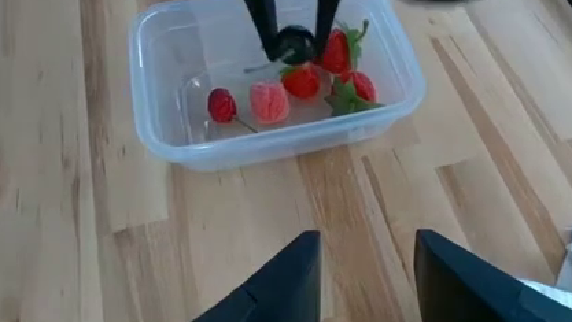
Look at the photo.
Query: What's the range from the camera to pixel (45, 295)?
Result: 26.4 cm
Query: From the camera's point of view, is pixel (107, 236) more than 66 cm away? Answer yes or no.
Result: no
Query: Please determine how far apart pixel (150, 299) and pixel (45, 295) are.
Result: 5.9 cm
Query: So how much further back is pixel (150, 299) than pixel (442, 277), then?
Result: 18.1 cm
Query: Find the depth of pixel (62, 25).
Result: 36.6 cm
Query: What's the z-distance of pixel (257, 298) from the camera?
Result: 7.0 cm
Query: I need to know: is pixel (305, 67) over 20 cm from the camera? Answer yes or no.
Result: yes
